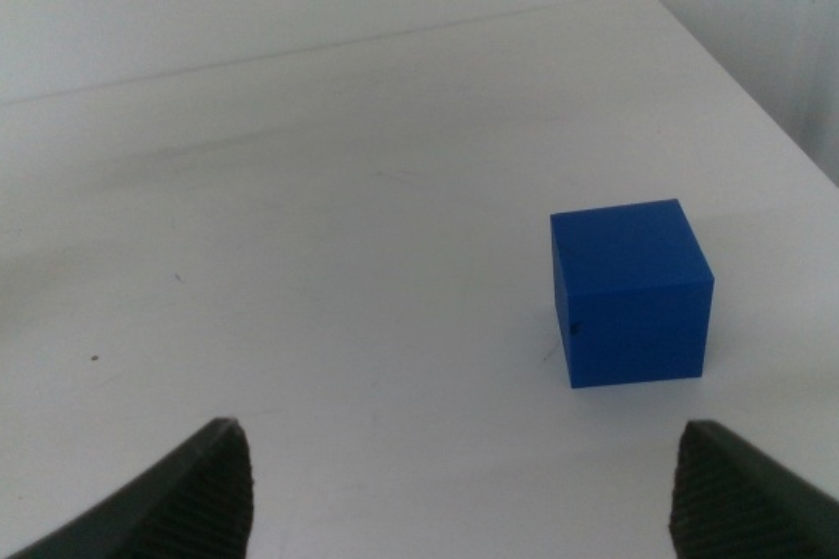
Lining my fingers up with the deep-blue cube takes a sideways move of 6.6 cm to the right.
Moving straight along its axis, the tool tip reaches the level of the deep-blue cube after 13.7 cm.
